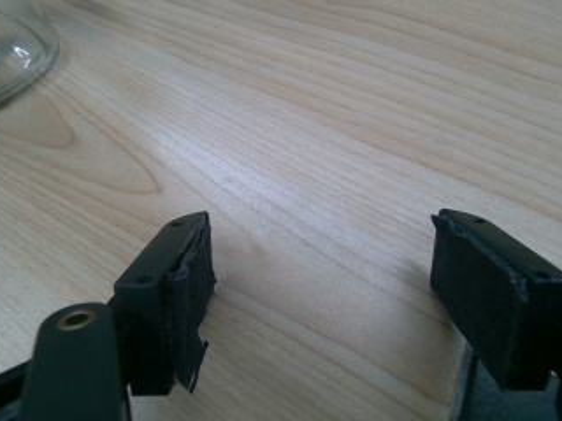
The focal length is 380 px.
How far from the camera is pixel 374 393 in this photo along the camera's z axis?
0.309ft

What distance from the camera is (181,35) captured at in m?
0.169

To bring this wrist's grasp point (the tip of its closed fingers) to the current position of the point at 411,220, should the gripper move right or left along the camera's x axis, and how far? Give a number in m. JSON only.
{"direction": "right", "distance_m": 0.029}

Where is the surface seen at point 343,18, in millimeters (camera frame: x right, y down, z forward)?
(28, -88, 172)

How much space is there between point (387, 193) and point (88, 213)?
96 millimetres

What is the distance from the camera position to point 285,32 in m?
0.168

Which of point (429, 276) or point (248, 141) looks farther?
point (248, 141)

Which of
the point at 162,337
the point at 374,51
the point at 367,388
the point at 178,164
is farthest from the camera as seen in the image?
the point at 374,51

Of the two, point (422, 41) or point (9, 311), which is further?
point (422, 41)

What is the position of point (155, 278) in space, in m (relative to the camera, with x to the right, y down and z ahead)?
(-0.021, 0.011, 0.064)

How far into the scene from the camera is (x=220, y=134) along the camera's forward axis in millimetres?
138

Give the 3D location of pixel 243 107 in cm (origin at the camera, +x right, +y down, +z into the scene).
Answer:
(-1.4, -3.9, 14.5)

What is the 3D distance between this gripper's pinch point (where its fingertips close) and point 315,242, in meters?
0.005

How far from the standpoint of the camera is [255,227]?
11.9cm

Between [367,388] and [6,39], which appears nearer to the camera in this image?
[367,388]

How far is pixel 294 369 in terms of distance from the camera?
0.098m

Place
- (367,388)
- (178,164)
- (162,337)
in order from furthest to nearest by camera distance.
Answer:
(178,164)
(367,388)
(162,337)

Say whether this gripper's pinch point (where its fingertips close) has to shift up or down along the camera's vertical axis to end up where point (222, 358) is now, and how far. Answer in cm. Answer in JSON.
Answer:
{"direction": "down", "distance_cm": 3.2}

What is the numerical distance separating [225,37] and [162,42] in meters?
0.027

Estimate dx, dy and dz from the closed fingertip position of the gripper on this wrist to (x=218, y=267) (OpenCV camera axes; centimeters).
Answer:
(-3.0, 1.0, 0.1)

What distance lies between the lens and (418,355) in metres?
0.098

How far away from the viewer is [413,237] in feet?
0.378

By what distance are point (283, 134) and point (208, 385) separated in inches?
3.33

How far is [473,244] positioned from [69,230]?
0.373ft

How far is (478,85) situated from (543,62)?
0.110ft

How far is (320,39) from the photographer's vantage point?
16.5 cm

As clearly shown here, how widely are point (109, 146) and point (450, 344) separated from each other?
126 millimetres
